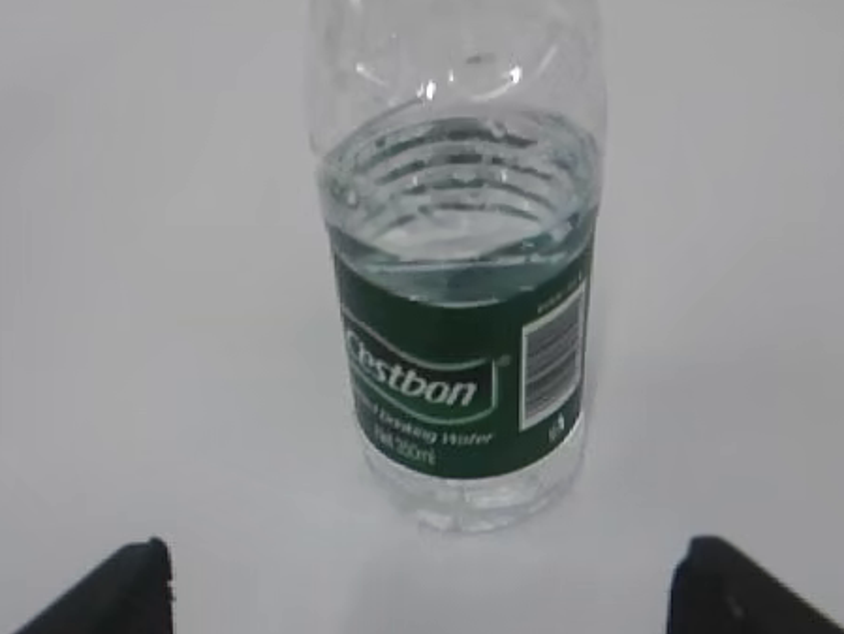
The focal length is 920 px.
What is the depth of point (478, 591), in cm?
22.2
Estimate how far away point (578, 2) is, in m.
0.461
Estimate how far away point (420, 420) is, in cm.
20.4
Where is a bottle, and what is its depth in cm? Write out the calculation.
Pixel: (431, 281)
Opposite edges: (331, 245), (593, 245)
Size in pixels = 593 - 331 = 262 px
Actual size ~ 5.4 cm
Depth = focal length * actual size / size in pixels = 920 * 5.4 / 262 = 19.0 cm
